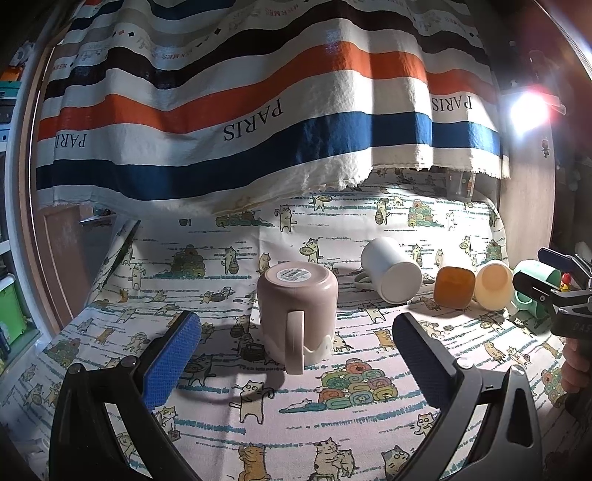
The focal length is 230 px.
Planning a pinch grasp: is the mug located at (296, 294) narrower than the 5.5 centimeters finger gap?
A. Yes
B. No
B.
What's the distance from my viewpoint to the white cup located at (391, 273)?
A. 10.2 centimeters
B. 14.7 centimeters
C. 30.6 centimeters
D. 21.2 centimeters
C.
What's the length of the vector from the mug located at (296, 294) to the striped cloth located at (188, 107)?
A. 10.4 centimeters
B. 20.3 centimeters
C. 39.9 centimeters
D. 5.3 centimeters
C.
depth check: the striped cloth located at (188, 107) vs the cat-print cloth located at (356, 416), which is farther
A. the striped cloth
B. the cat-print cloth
A.
